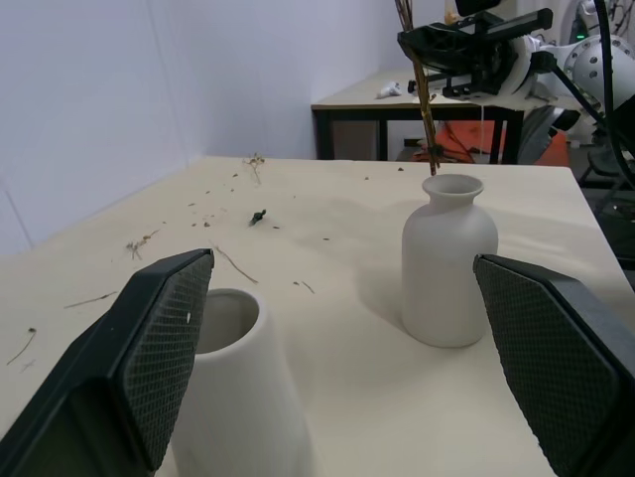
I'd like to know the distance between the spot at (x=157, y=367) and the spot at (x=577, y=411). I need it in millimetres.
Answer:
About 72 millimetres, straight-line.
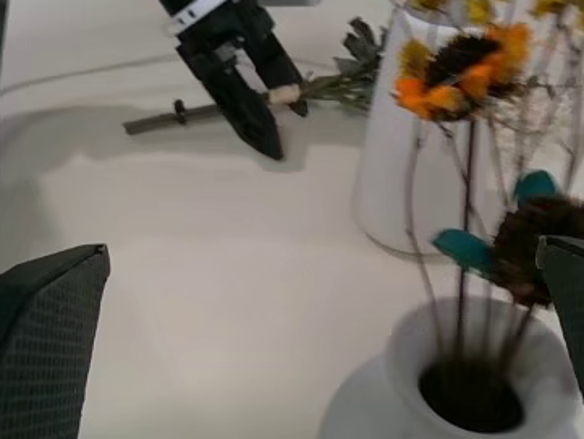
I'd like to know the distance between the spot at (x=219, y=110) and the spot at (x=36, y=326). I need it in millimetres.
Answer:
About 402 millimetres, straight-line.
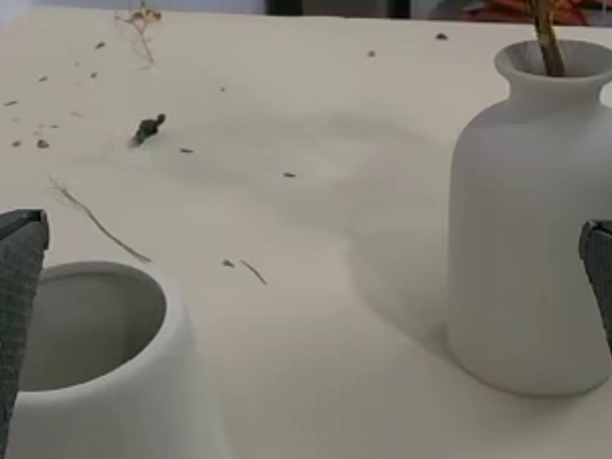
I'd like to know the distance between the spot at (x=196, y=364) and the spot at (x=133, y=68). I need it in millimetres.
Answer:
About 573 millimetres, straight-line.
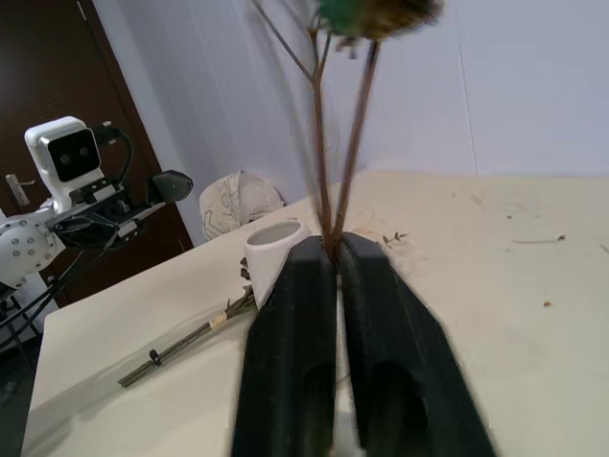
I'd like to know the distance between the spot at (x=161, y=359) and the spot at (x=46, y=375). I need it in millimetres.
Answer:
About 176 millimetres, straight-line.
